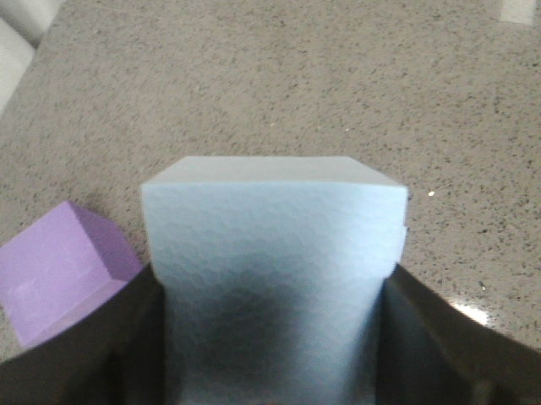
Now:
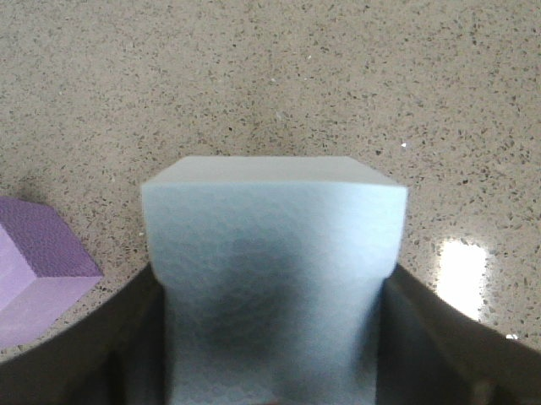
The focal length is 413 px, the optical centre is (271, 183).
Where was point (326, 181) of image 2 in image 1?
moved
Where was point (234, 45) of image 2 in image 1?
[288, 96]
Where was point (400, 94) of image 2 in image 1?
[430, 149]
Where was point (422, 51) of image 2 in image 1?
[451, 115]
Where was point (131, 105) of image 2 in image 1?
[193, 139]
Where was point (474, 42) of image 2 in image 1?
[497, 112]
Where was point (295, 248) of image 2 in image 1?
moved
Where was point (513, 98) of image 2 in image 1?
[529, 162]
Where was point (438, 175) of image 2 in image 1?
[461, 223]
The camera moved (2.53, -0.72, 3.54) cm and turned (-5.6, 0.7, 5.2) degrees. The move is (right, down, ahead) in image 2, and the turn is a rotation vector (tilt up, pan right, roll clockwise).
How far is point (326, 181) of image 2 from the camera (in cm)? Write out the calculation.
Match in image 1: it moved, so can't triangulate
Estimated depth ≈ 8.9 cm
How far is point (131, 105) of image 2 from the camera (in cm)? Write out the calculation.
Match in image 1: (193, 139)
Lens distortion: small
With the camera's turn undone = (193, 139) rotated by (5.6, -0.7, -5.2) degrees = (181, 105)
Parallax in x = 181 - 131 = 50 px
Pixels from centre = 181 - 271 = -90 px
Depth = (focal length · move right - pixels from centre · move ahead) / parallax = (413 · 2.53 - (-90) · 3.54) / 50 = (1044.89 - (-318.6)) / 50 = 1363.49 / 50 = 27.3 cm
